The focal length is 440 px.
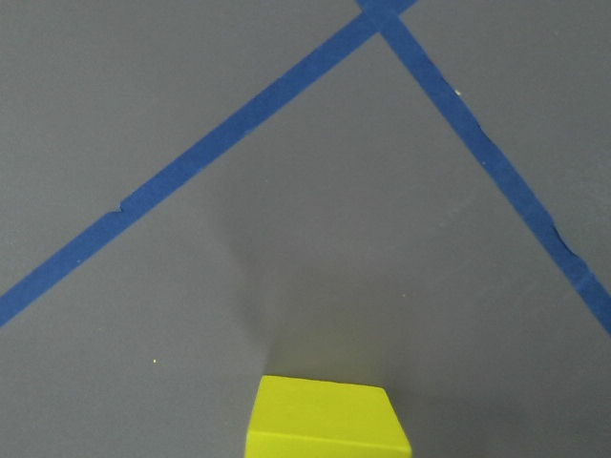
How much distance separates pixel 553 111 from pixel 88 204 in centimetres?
19.4

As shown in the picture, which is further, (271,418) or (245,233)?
(245,233)

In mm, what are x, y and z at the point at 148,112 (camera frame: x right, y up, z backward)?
(-64, 48, -180)

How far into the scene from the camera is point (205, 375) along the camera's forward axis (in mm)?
185

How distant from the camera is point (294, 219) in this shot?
0.598ft

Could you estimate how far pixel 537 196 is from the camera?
18.2 centimetres

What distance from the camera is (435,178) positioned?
182mm

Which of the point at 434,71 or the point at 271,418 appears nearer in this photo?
the point at 271,418

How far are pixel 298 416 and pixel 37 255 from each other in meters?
0.125

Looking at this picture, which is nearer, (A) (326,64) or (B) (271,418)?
(B) (271,418)

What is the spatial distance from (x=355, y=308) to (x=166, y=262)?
0.080 metres

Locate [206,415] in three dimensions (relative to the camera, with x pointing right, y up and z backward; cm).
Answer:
(-4.1, -7.7, -18.5)

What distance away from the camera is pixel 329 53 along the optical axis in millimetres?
180

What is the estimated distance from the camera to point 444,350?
18.5 cm

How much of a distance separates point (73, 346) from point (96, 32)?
0.129 metres

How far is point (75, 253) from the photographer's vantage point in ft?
0.598

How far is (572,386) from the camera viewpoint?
0.607 feet

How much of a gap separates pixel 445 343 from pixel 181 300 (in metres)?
0.111

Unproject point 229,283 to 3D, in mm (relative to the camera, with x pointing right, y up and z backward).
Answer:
(-31, -22, -183)

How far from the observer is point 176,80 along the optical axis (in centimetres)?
18.0

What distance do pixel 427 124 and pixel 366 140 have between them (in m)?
0.026
